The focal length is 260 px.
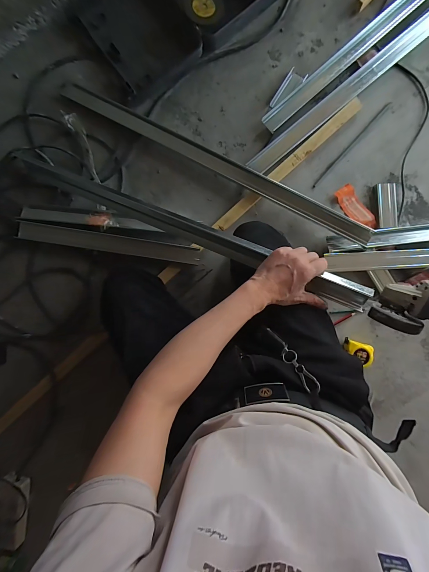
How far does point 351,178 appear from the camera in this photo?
68.7cm

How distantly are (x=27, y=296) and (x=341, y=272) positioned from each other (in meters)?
0.883

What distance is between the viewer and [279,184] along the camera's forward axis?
2.248 feet

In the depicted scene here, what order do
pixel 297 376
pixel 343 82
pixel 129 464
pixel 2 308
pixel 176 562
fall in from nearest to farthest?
pixel 176 562 → pixel 129 464 → pixel 297 376 → pixel 343 82 → pixel 2 308

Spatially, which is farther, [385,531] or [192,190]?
[192,190]

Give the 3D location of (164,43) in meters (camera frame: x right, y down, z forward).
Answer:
(-0.134, -0.674, 0.703)

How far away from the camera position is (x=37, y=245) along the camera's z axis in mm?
765

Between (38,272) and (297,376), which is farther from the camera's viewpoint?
(38,272)

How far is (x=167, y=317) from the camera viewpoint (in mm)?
574

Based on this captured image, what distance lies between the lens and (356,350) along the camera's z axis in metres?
0.666

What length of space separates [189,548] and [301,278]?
361 mm

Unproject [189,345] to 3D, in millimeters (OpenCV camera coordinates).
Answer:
(-33, 83, 392)

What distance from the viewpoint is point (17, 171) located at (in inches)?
30.09

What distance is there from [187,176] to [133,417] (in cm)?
61.8

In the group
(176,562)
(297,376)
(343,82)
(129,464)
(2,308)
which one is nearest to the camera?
(176,562)

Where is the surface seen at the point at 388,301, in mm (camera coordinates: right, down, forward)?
(336, 28, 480)

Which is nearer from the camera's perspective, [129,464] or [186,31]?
[129,464]

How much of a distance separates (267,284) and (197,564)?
34.3 cm

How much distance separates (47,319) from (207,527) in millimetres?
700

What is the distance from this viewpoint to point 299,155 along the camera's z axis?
0.675 meters

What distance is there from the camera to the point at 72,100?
2.411 ft

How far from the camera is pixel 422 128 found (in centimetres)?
65.3

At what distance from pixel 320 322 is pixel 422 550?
329mm
